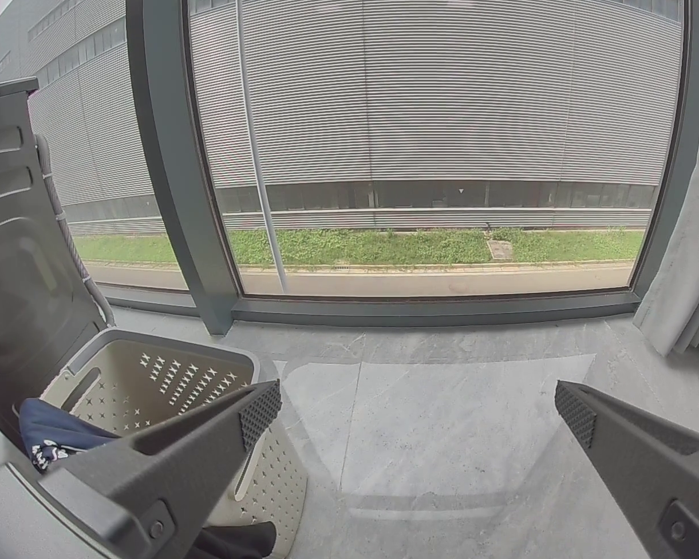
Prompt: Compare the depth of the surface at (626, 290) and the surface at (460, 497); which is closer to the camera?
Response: The surface at (460, 497).

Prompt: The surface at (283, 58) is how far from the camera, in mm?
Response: 638 mm.

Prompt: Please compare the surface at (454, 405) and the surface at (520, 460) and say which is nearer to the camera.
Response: The surface at (520, 460).

